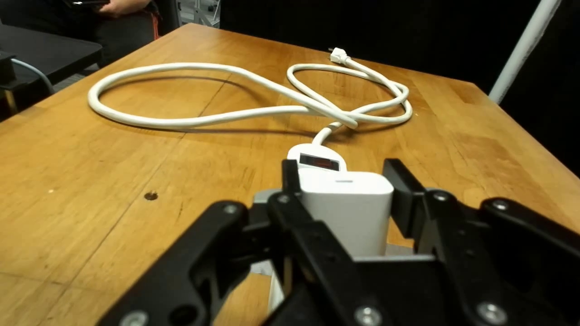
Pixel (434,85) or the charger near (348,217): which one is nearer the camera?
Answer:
charger near (348,217)
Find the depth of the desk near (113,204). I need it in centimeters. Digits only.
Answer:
22.8
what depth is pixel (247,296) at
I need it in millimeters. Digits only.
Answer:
190
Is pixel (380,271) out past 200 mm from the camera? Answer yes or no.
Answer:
no
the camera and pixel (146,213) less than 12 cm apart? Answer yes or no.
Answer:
no
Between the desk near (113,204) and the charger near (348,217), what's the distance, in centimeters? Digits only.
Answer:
16.8
